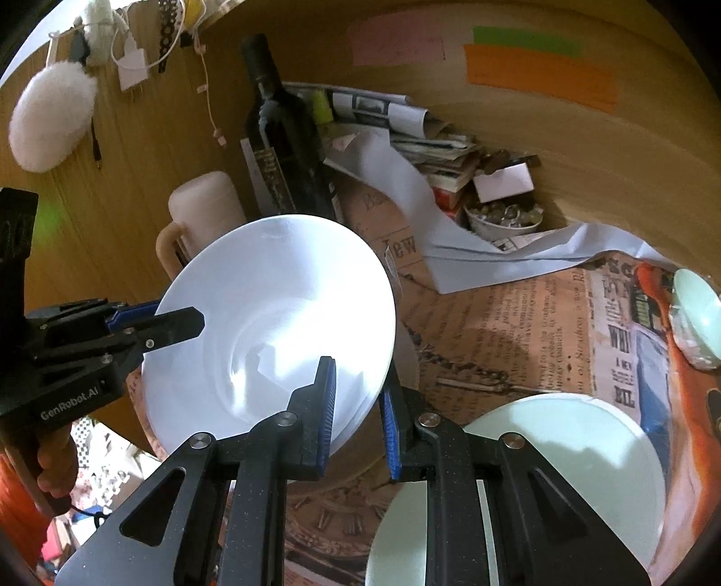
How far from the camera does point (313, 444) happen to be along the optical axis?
68 millimetres

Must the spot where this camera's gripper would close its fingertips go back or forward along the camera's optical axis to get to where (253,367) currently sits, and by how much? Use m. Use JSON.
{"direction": "forward", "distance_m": 0.026}

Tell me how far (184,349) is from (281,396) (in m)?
0.07

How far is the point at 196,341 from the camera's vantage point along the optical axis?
159mm

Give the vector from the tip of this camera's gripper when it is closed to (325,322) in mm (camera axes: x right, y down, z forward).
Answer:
(-17, -23, 33)

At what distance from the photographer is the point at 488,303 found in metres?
0.25

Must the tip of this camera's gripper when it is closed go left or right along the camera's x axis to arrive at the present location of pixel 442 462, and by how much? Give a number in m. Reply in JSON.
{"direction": "right", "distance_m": 0.022}

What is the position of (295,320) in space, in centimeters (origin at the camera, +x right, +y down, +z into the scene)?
(-3.5, 1.3, 16.7)

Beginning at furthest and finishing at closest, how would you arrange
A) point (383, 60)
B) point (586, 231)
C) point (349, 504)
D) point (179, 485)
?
point (383, 60)
point (586, 231)
point (349, 504)
point (179, 485)

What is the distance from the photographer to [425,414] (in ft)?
0.26

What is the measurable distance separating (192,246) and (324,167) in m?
0.17

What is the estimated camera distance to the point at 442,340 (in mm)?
227

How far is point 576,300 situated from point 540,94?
0.842 ft

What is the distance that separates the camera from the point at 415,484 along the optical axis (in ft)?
0.39

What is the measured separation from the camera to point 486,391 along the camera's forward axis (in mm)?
184

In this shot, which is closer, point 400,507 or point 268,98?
point 400,507

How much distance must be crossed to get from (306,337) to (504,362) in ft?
0.52

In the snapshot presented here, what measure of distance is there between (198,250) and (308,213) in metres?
0.13

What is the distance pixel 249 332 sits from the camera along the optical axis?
16.9cm

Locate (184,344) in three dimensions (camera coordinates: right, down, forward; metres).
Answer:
(-0.108, 0.029, 0.154)

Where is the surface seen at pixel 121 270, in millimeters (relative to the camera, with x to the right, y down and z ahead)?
(-281, -35, 252)

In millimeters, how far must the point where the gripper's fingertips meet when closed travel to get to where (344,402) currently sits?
15

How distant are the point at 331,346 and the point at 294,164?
18.8 cm

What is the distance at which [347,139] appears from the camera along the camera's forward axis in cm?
26.1

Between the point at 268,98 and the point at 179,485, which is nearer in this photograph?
the point at 179,485

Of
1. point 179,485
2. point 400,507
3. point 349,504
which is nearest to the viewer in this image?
point 179,485

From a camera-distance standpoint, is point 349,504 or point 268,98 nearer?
point 349,504
